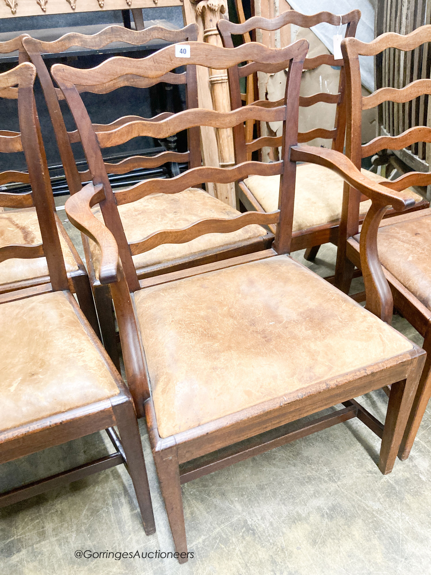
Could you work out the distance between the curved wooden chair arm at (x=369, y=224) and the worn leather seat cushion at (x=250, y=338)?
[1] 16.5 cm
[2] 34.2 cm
2
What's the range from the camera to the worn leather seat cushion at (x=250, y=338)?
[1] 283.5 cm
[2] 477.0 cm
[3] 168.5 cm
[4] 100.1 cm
4
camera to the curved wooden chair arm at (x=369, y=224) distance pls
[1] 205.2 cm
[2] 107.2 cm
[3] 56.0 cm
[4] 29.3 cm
2
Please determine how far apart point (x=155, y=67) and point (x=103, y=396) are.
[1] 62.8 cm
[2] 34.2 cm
1
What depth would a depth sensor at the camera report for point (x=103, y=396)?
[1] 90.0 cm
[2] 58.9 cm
1
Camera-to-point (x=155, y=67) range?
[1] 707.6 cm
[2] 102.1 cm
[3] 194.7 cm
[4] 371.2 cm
2
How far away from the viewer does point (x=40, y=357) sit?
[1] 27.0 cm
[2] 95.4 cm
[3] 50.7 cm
2
